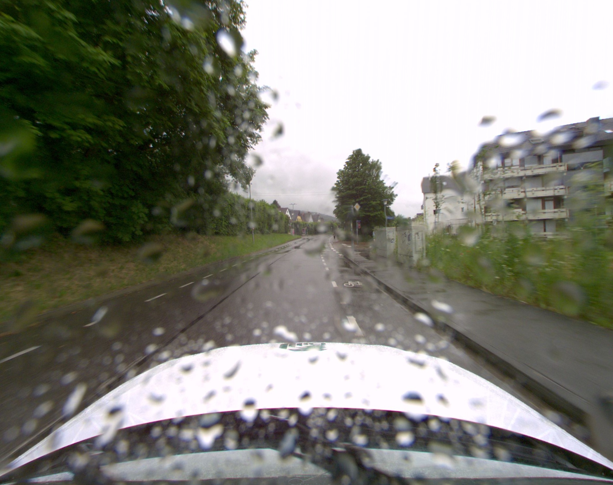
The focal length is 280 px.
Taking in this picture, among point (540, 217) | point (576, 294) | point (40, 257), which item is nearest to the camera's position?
point (576, 294)

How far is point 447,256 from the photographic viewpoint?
9246 mm

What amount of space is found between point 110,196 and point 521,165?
44034 mm

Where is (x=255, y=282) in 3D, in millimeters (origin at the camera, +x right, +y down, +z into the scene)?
(-1651, 1235, 8983)

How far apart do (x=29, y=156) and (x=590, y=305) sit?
463 inches

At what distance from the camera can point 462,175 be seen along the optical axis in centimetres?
1166

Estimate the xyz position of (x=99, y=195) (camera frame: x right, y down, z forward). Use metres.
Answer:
(-7.40, -1.65, 9.83)

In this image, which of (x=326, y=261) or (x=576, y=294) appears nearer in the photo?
(x=576, y=294)

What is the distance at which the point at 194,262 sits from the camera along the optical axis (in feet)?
46.3

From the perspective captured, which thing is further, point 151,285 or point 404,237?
point 404,237

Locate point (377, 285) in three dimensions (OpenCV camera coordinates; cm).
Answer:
(203, 122, 824)

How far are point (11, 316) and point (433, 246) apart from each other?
37.2ft

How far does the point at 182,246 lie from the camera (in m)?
16.5

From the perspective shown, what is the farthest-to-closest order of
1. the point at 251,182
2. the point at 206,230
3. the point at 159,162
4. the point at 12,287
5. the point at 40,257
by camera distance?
the point at 206,230
the point at 251,182
the point at 159,162
the point at 40,257
the point at 12,287

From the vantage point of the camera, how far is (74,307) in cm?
665

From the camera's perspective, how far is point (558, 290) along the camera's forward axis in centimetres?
506

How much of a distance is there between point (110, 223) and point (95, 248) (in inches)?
69.2

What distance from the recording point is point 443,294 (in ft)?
20.9

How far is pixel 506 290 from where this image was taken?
6266 millimetres

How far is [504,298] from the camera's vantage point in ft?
19.2

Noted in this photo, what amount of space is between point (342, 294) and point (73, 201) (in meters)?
8.44

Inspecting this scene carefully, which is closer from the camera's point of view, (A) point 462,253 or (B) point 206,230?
(A) point 462,253

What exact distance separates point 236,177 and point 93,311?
42.3 ft
